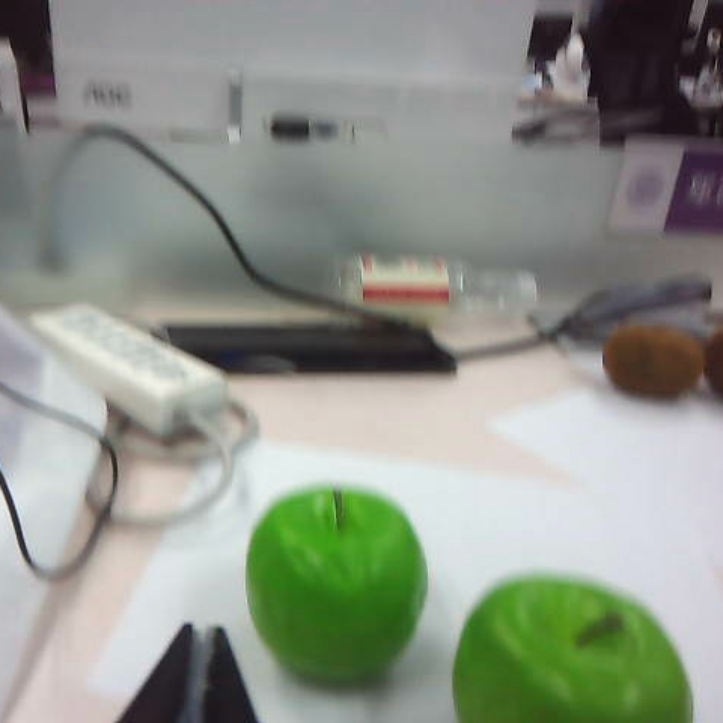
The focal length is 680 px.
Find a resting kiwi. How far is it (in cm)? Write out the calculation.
Location: (649, 360)
Endpoints: (651, 395), (657, 326)
Span in pixels = √((657 - 651)² + (395 - 326)²) = 69 px
Actual span ≈ 5.5 cm
Distance = focal length × actual span / span in pixels = 680 × 5.5 / 69 = 54.2 cm
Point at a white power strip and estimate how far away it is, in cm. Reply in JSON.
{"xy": [143, 375], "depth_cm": 46.3}
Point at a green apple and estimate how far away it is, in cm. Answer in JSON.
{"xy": [555, 648], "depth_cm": 23.1}
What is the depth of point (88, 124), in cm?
83.4
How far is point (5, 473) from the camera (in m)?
0.379
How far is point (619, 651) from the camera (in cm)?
22.9
